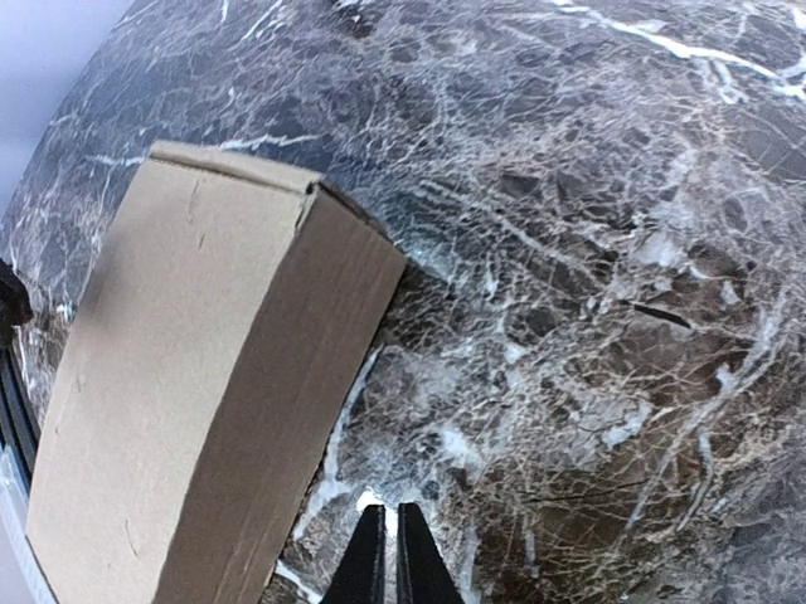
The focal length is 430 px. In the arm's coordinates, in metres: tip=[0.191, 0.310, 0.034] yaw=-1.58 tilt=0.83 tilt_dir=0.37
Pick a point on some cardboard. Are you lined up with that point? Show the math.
Cardboard: at (242, 288)
Spot straight below the gripper: (424, 507)
Error right in the image: about -0.024 m
Error up in the image: about 0.053 m
Image right, in the arm's axes = (cos(yaw), sin(yaw)) = (cos(-1.58), sin(-1.58)) = (-0.009, -1.000)
Image up, in the arm's axes = (-sin(yaw), cos(yaw)) = (1.000, -0.009)
Move = error right * image right + error up * image up = -0.024 * (-0.009, -1.000) + 0.053 * (1.000, -0.009) = (0.053, 0.024) m
Goal = tip + move = (0.191, 0.310) + (0.053, 0.024) = (0.244, 0.334) m
Length of the move = sqrt(0.053^2 + 0.024^2) = 0.058 m
Lined up (within 0.02 m)? 0.058 >= 0.02, so no
